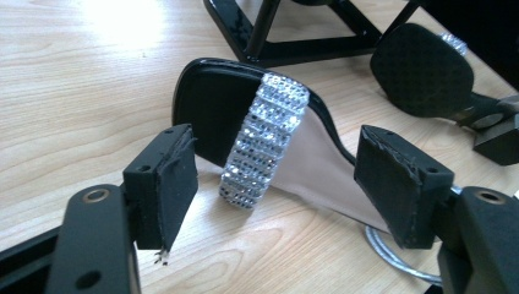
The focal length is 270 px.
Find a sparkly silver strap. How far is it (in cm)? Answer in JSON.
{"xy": [276, 110], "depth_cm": 15.2}
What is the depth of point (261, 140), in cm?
15.6
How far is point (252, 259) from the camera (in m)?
0.195
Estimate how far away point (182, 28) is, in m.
0.302
